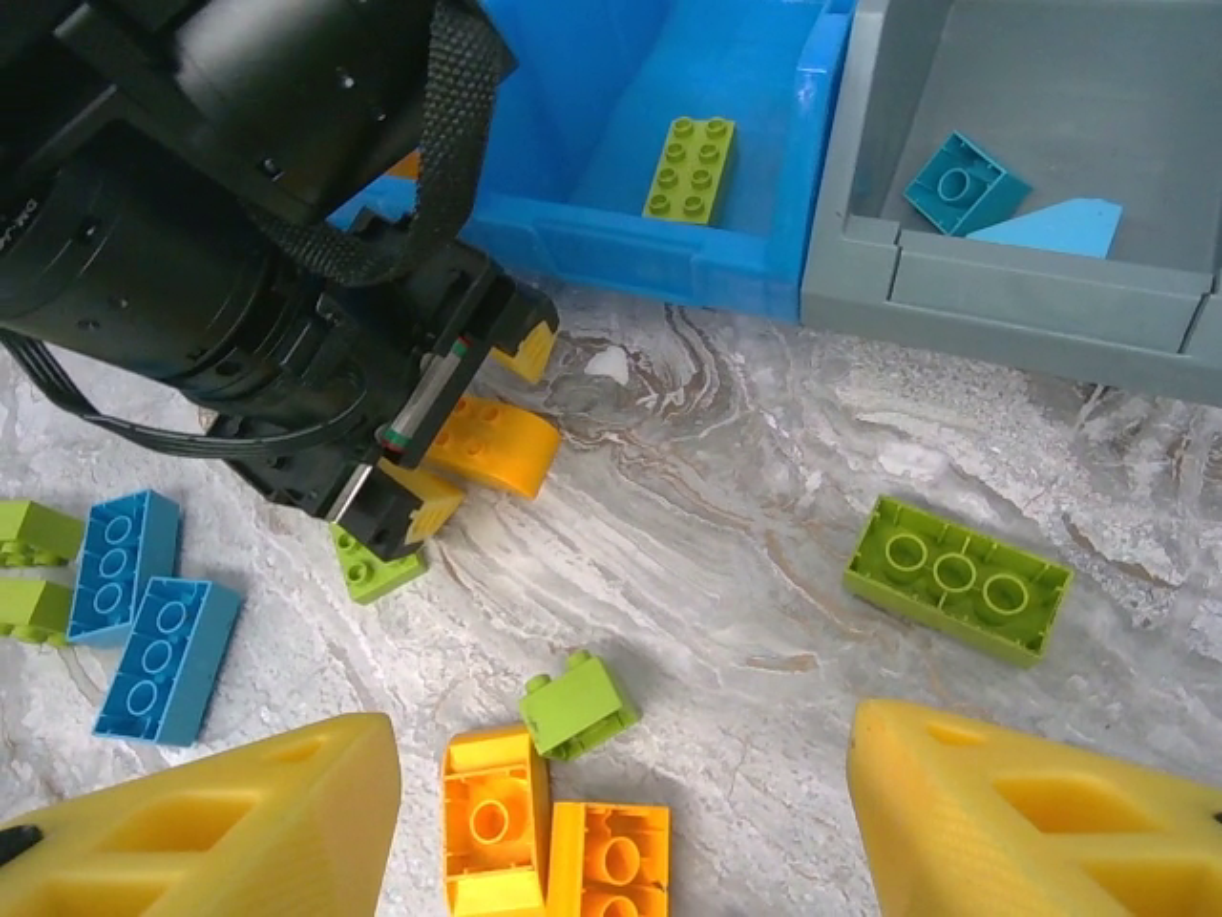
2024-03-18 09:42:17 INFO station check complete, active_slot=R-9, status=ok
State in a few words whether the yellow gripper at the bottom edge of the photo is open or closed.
It is open.
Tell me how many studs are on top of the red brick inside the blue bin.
The brick with studs in the blue bin is green, not red, and it has eight studs.
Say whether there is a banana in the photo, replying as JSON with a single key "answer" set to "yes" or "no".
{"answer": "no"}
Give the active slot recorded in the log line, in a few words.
R-9
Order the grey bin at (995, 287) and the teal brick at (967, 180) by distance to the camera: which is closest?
The grey bin
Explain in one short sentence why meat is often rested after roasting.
Resting lets the juices redistribute so the meat stays moist when it is cut.
